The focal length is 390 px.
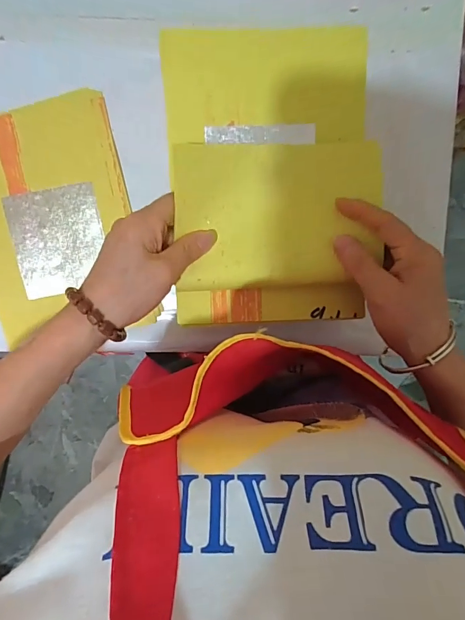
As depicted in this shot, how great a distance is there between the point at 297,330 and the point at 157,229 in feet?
0.755

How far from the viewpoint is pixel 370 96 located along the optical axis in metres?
0.405

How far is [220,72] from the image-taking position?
30.4 centimetres

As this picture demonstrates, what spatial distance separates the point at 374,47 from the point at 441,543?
0.428 meters

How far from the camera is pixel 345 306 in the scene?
1.077ft

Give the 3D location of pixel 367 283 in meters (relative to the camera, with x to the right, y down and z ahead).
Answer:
(0.096, -0.019, 0.278)

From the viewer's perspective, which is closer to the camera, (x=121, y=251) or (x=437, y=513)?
(x=437, y=513)

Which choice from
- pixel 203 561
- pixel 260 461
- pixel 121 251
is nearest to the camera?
pixel 203 561

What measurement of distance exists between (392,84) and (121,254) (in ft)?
1.094

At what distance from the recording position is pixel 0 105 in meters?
0.408

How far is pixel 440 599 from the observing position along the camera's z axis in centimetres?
13.8

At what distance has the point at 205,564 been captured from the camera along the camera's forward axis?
0.484 ft

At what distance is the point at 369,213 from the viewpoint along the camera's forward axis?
0.917 feet

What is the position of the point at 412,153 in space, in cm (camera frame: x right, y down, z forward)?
(18.8, -16.3, 40.8)

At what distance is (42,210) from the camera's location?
15.38 inches

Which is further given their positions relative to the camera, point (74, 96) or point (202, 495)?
point (74, 96)

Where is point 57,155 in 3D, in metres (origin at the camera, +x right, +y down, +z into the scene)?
(-0.172, -0.152, 0.385)

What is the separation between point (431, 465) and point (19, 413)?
24.7 centimetres

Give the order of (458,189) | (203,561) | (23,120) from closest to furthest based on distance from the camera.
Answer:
(203,561), (23,120), (458,189)

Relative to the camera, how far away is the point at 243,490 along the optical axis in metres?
0.164

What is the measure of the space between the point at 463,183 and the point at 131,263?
1354 millimetres

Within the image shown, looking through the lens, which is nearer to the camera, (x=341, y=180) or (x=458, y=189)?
(x=341, y=180)

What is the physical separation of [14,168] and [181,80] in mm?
198
